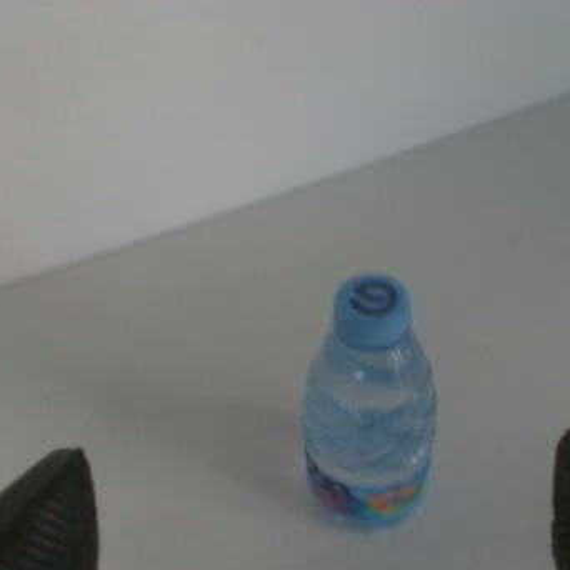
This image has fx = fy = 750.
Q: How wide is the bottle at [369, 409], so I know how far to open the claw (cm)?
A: It's about 6.3 centimeters across.
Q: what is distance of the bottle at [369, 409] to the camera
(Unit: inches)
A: Close to 12.6 inches.
